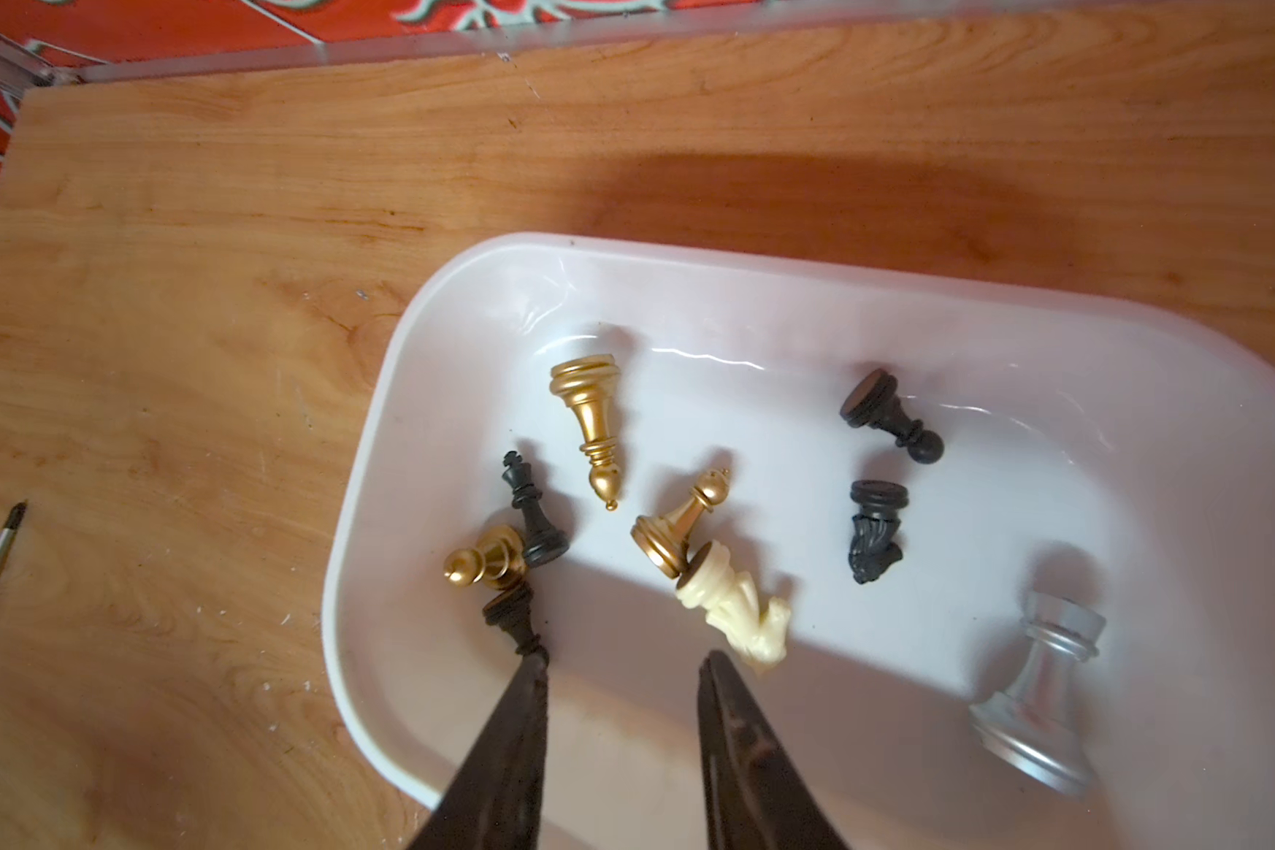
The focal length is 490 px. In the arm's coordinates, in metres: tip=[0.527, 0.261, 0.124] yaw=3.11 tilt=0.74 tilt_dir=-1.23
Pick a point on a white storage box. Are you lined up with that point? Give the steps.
White storage box: at (364, 504)
Spot straight below the gripper: (701, 609)
Error right in the picture ≈ -0.108 m
Error up in the picture ≈ 0.032 m
Picture right, in the arm's axes = (cos(yaw), sin(yaw)) = (cos(3.11), sin(3.11)) = (-1.000, 0.032)
Picture up, in the arm's axes = (-sin(yaw), cos(yaw)) = (-0.032, -1.000)
Move = error right * picture right + error up * picture up = -0.108 * (-1.000, 0.032) + 0.032 * (-0.032, -1.000) = (0.107, -0.035) m
New position = tip + move = (0.527, 0.261) + (0.107, -0.035) = (0.634, 0.226) m
Length of the move = sqrt(0.107^2 + (-0.035)^2) = 0.113 m
Lined up (within 0.02 m)? 0.113 >= 0.02, so no
